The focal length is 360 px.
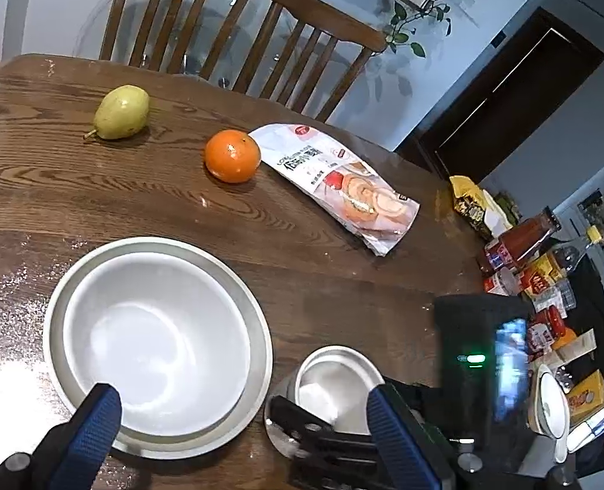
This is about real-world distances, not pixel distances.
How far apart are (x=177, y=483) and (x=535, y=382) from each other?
53.3cm

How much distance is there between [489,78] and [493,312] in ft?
12.196

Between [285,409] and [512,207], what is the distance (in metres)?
2.650

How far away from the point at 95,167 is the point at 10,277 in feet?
0.467

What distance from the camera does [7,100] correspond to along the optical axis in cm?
28.7

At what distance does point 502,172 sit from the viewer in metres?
2.708

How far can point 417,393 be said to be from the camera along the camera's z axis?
0.764ft

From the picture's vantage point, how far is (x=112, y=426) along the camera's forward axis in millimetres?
95

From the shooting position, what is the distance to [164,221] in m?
0.306

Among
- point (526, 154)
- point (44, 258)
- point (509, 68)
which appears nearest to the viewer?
point (44, 258)

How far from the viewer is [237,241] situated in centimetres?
33.9

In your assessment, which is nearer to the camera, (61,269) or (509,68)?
(61,269)

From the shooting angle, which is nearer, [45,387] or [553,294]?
[45,387]

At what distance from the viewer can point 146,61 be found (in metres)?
0.969

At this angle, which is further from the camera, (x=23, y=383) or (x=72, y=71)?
(x=72, y=71)

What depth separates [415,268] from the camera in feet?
1.600

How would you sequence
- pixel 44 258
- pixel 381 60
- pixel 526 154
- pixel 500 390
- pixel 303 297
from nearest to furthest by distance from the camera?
pixel 500 390, pixel 44 258, pixel 303 297, pixel 381 60, pixel 526 154

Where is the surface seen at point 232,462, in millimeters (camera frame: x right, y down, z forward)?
(-45, 151, 214)

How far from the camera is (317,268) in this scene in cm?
37.7

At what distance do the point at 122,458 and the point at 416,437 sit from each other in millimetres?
191

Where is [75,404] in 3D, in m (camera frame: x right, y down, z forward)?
(-0.112, 0.078, 0.140)

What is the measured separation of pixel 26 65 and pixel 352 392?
0.555m

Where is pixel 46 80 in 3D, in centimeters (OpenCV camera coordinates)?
(-30.9, -22.6, 33.7)
